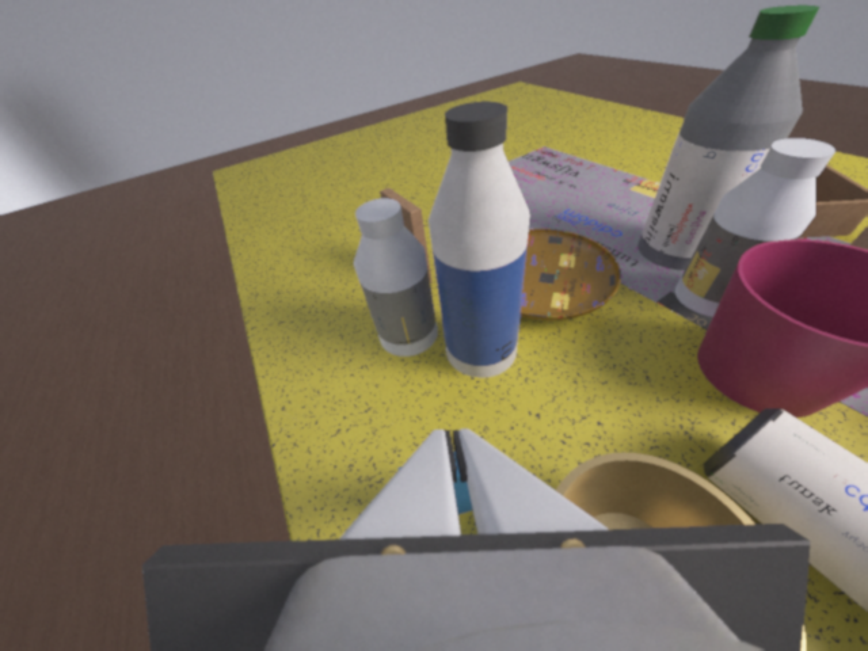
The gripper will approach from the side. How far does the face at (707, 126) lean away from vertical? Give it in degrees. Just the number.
1
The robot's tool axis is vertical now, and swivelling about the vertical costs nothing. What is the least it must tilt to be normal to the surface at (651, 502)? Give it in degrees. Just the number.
60
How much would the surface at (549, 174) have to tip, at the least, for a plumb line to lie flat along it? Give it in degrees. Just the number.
90
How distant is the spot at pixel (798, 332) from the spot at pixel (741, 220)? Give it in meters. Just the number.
0.10
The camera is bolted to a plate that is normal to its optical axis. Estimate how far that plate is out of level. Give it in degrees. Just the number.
44
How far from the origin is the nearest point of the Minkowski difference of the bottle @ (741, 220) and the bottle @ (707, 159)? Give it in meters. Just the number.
0.01
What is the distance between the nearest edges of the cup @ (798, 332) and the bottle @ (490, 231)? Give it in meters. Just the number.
0.12
